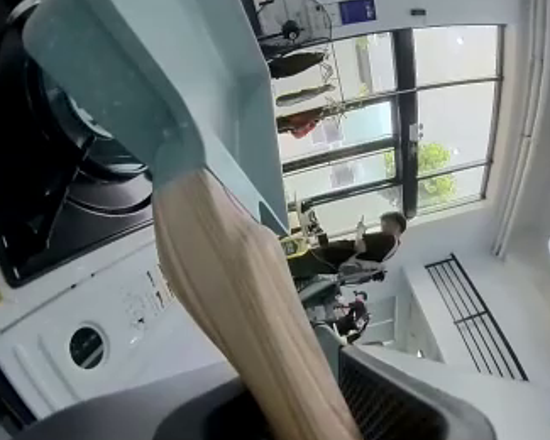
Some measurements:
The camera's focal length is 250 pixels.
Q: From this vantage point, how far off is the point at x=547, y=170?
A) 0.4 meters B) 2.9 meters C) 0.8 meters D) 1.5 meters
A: B
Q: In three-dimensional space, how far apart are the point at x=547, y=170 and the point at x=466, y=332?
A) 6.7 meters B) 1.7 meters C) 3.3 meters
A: C
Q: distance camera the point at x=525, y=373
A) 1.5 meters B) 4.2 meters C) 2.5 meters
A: C
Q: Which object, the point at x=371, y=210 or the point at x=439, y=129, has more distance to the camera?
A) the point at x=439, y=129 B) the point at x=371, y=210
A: B
